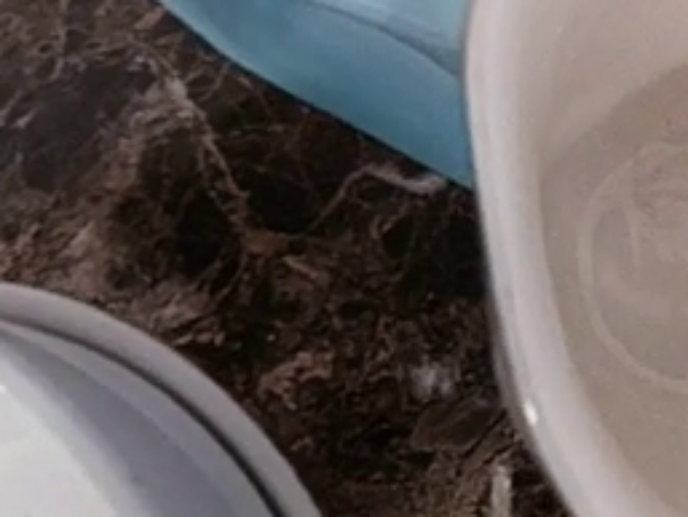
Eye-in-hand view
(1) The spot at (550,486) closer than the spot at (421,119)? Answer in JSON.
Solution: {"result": false}
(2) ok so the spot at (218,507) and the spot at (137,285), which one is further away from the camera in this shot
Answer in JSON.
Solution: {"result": "spot at (137,285)"}
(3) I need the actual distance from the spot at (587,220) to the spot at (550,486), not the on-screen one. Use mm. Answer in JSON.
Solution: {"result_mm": 48}
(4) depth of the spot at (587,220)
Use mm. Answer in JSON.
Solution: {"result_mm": 154}
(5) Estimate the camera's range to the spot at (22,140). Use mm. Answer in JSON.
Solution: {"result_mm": 180}
